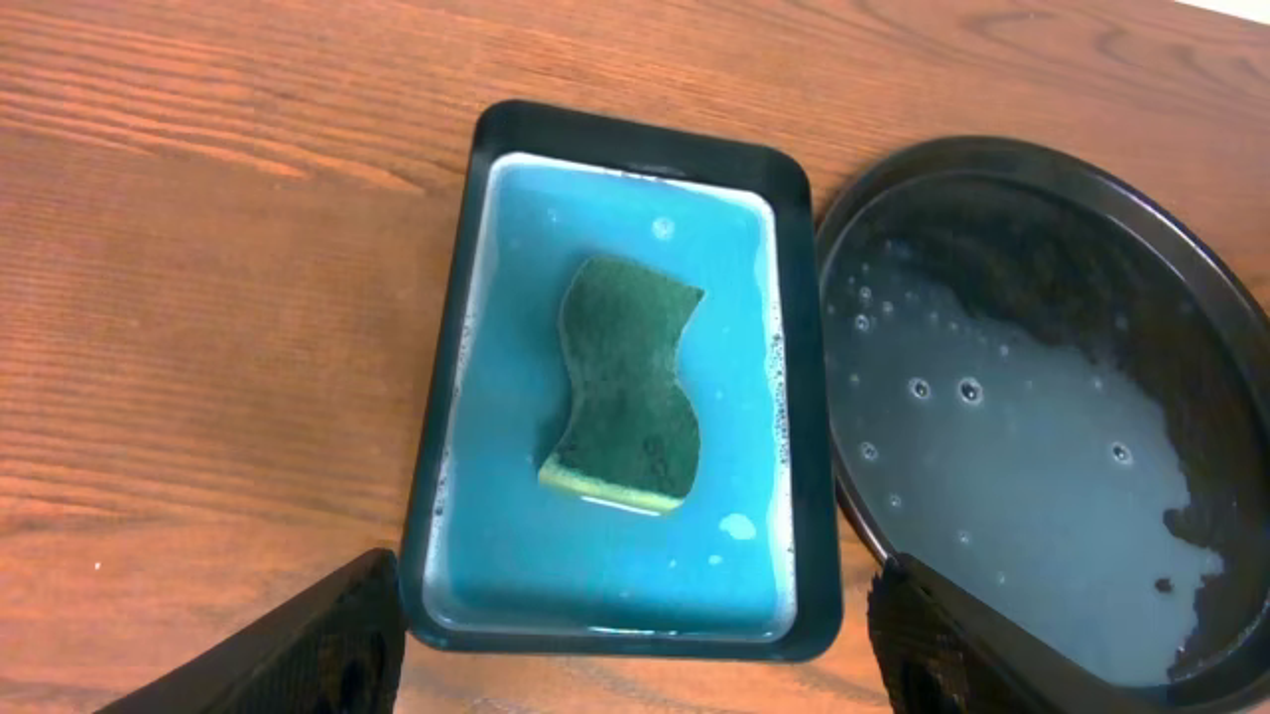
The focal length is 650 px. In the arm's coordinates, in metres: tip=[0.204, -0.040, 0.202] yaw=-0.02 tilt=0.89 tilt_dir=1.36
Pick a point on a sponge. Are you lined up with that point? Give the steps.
Sponge: pixel (632, 383)
Where the gripper would land if lowered vertically: (526, 621)
Gap right in the image ≈ 0.040 m
Gap up in the image ≈ 0.105 m
Image right, in the arm's axes = (cos(yaw), sin(yaw)) = (cos(-0.02), sin(-0.02)) = (1.000, -0.020)
Image up, in the arm's axes = (-sin(yaw), cos(yaw)) = (0.020, 1.000)
Move = gap right × image right + gap up × image up = 0.040 × (1.000, -0.020) + 0.105 × (0.020, 1.000) = (0.042, 0.104) m
Goal = tip + move = (0.204, -0.040) + (0.042, 0.104) = (0.246, 0.064) m
Distance to move = √(0.042² + 0.104²) = 0.112 m
Lined up (within 0.02 m)? 0.112 ≥ 0.02, so no
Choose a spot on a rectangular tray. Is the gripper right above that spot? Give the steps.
Rectangular tray: pixel (447, 399)
Where the gripper would land if lowered vertically: (526, 621)
Gap right in the image ≈ -0.044 m
Gap up in the image ≈ 0.097 m
Image right, in the arm's axes = (cos(yaw), sin(yaw)) = (cos(-0.02), sin(-0.02)) = (1.000, -0.020)
Image up, in the arm's axes = (-sin(yaw), cos(yaw)) = (0.020, 1.000)
Move = gap right × image right + gap up × image up = -0.044 × (1.000, -0.020) + 0.097 × (0.020, 1.000) = (-0.042, 0.098) m
Goal = tip + move = (0.204, -0.040) + (-0.042, 0.098) = (0.162, 0.058) m
Distance to move = √((-0.042)² + 0.098²) = 0.107 m
Lined up (within 0.02 m)? 0.107 ≥ 0.02, so no
